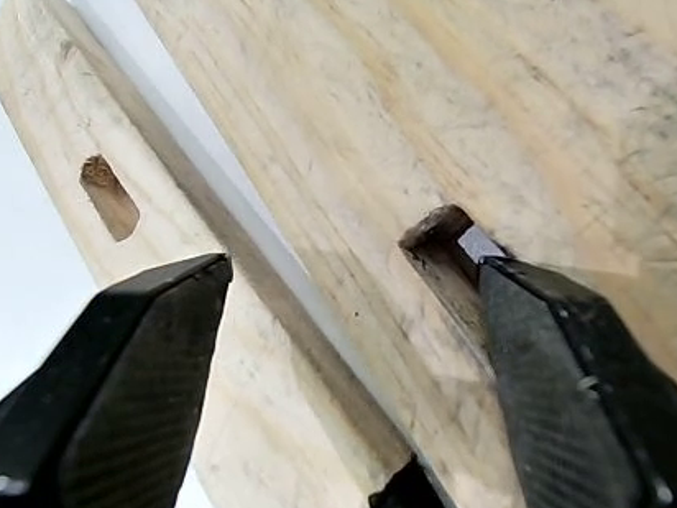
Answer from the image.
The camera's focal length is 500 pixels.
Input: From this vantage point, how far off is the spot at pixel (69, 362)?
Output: approx. 0.063 m
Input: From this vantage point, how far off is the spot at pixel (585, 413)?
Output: approx. 0.058 m
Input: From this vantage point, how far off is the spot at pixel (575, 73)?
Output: approx. 0.092 m
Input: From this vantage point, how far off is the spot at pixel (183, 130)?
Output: approx. 0.173 m
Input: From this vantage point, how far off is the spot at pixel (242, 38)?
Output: approx. 0.128 m
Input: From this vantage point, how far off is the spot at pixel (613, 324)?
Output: approx. 0.066 m
